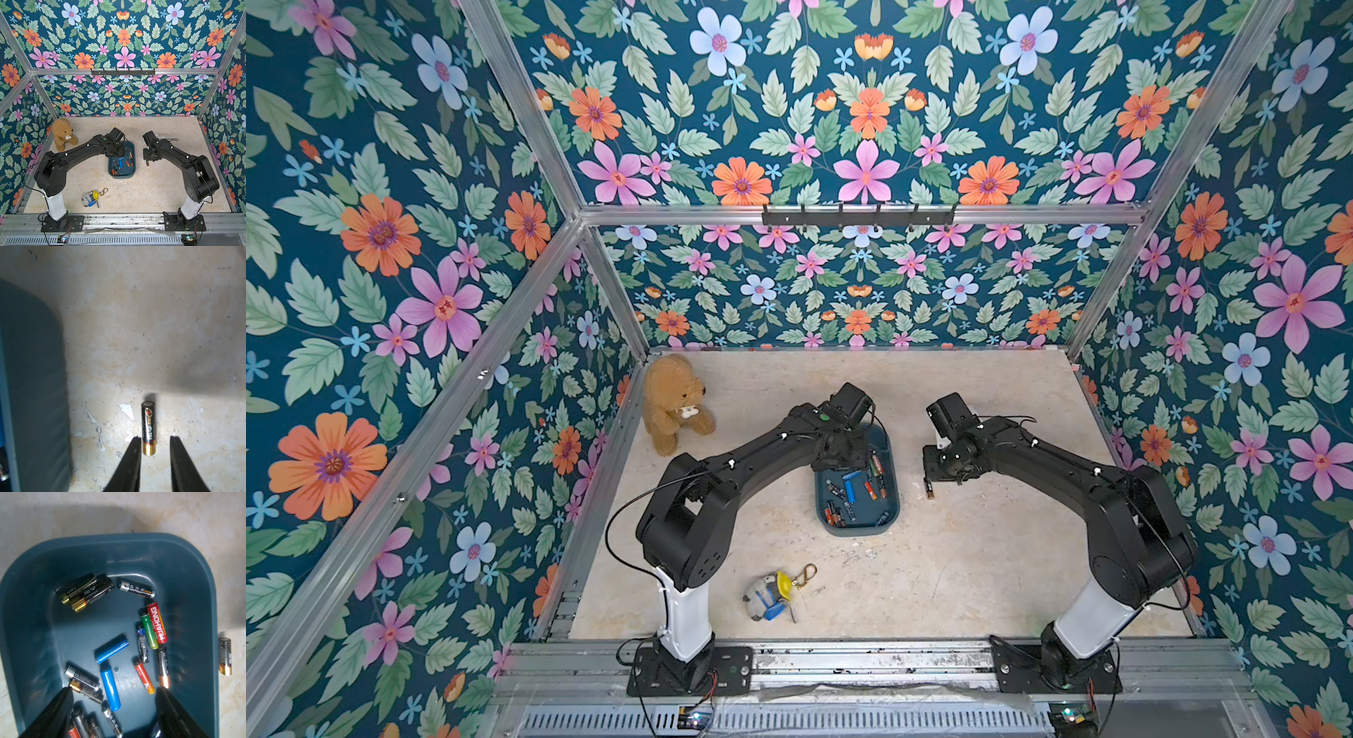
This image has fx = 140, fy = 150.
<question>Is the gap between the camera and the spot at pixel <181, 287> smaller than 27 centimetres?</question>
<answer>Yes</answer>
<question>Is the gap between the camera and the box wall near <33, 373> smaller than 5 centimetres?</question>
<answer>No</answer>
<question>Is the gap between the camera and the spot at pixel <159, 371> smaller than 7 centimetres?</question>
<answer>No</answer>
